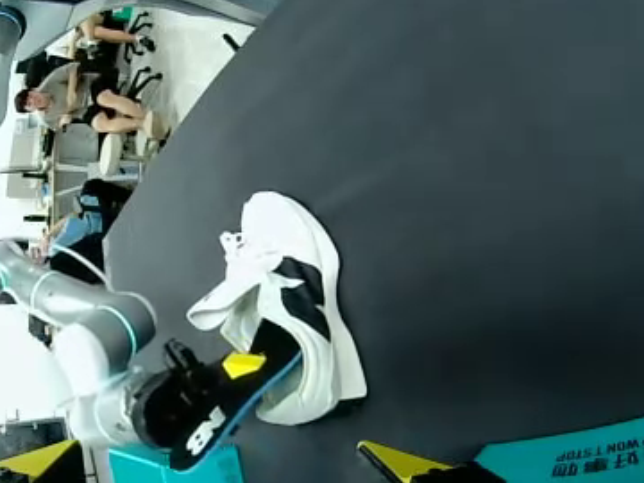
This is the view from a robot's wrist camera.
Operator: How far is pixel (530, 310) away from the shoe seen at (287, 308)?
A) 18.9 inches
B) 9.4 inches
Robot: B
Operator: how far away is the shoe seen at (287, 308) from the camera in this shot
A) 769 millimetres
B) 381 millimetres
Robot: B
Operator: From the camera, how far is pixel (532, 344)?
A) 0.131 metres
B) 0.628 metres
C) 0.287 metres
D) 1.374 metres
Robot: C
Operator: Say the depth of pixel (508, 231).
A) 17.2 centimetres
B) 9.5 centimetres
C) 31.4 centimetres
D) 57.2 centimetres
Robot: C
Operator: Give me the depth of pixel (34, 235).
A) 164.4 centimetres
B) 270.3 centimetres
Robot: B
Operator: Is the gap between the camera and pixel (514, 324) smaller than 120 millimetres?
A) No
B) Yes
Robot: A
